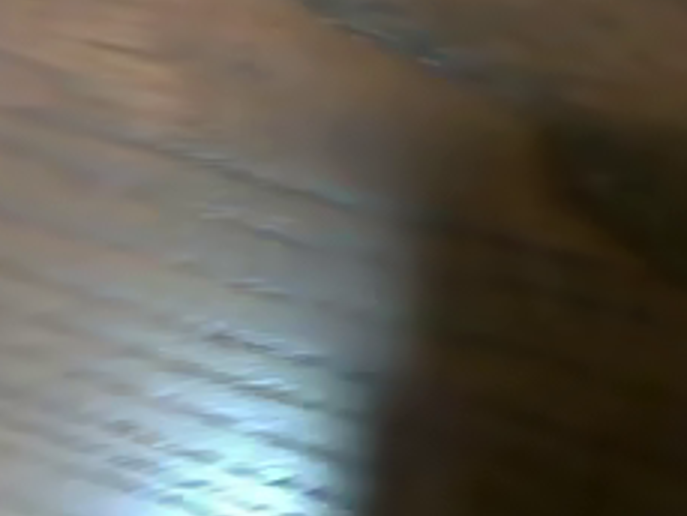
Query: What distance is the surface at column 379, row 370 from the camera at (centimetres)? Leave out the unit.
Result: 9.8
Query: How far from the camera would you say the surface at column 361, row 310 is (centimetres)? Leave out the unit.
Result: 9.7
Query: Could you tell me how far apart the surface at column 553, row 232 and the surface at column 613, row 127 really are (centimetres)? Leave out the unit.
Result: 1.1
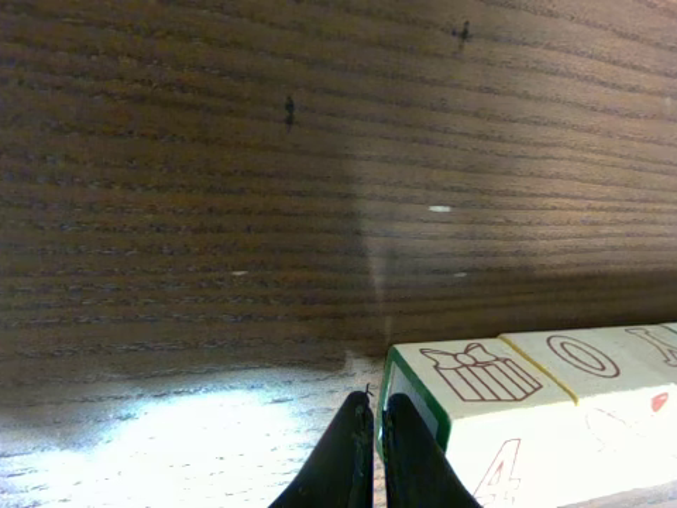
Query: What distance is the surface at column 594, row 284 from the camera at (centimetres)? Leave out the unit.
Result: 12.4
Query: How far from the camera would you say the surface at column 484, row 40 is (centimetres)? Leave out the unit.
Result: 9.1
Query: Could you tell me how far apart the surface at column 509, row 336 and the surface at column 549, row 112 really are (centimetres)? Leave out the unit.
Result: 5.6
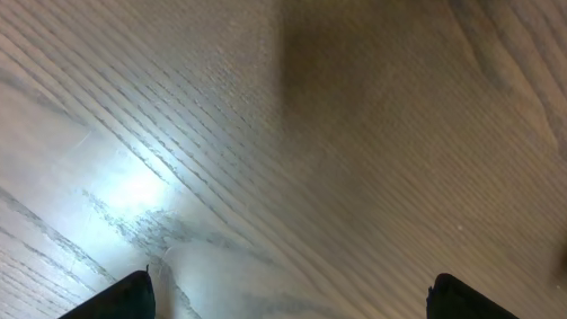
Query: What distance is the surface at column 391, row 167 from the camera at (centimetres)? Leave out the unit.
Result: 23.7
Query: How far from the camera would you say the surface at column 204, row 88 is (centimetres)? Leave out the unit.
Result: 21.6
Query: Could you tell me how far apart the surface at column 140, row 126 and the surface at column 391, row 167 really are (centimetres)? Leave out the unit.
Result: 15.8
